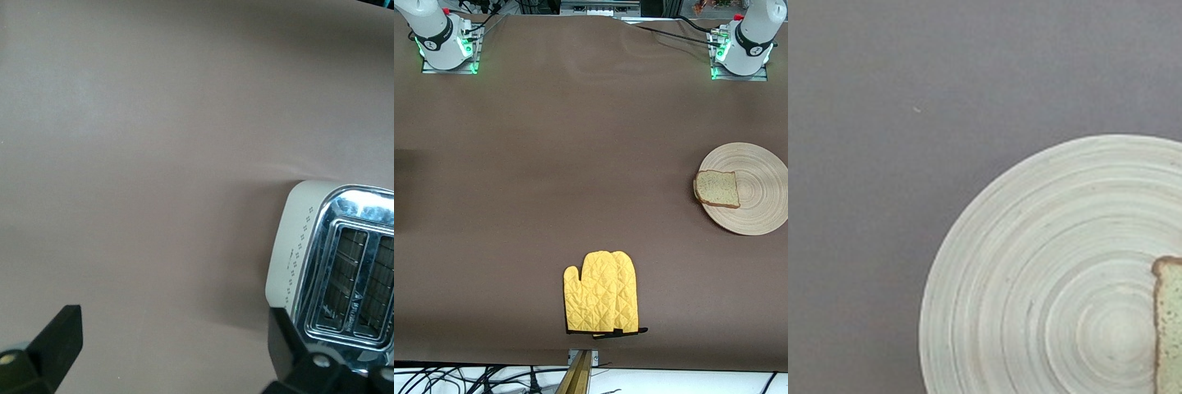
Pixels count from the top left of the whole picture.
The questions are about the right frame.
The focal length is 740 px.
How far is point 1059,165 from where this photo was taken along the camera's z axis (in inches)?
20.73

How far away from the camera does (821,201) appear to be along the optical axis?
0.601 metres

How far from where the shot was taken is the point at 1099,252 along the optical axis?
543 mm

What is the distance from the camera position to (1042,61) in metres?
0.562

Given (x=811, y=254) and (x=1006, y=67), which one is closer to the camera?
(x=1006, y=67)

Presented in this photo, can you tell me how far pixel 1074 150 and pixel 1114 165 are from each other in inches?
1.19

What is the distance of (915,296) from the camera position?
58.8 cm

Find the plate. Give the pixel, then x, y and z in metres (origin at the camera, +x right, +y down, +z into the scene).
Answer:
(1054, 360), at (0.053, 0.126, 0.554)

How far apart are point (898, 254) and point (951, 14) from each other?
0.186m

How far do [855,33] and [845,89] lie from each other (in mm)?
43

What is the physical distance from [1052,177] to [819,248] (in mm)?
198

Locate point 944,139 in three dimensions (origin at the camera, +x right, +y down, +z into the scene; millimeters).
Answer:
(-29, -43, 579)

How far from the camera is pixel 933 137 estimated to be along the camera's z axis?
1.908ft

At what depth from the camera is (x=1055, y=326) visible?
554 mm

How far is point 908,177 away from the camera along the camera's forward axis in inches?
23.09

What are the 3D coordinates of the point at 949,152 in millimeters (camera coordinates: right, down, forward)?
(-24, -33, 579)

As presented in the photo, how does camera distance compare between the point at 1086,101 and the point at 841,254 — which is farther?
the point at 841,254
